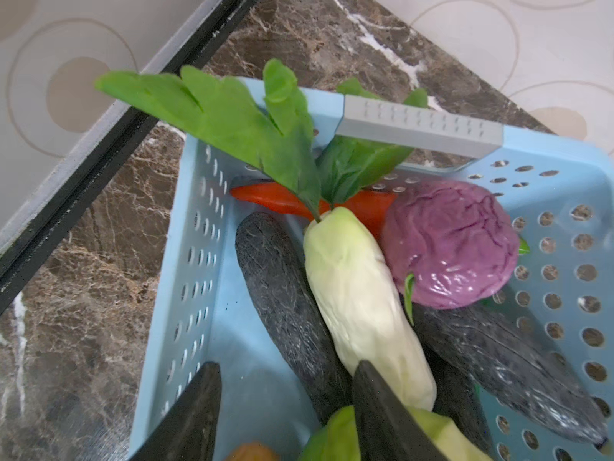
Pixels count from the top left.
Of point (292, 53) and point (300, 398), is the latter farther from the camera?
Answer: No.
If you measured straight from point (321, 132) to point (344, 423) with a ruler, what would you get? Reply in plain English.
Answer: The distance is about 12.6 centimeters.
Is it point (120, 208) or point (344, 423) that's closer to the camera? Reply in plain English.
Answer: The closer one is point (344, 423).
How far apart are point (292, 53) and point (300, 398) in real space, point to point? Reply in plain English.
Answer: About 24.5 centimeters, straight-line.
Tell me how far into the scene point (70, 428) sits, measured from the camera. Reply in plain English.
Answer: About 14.5 centimeters from the camera.
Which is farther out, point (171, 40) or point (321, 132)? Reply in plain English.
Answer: Point (171, 40) is further.
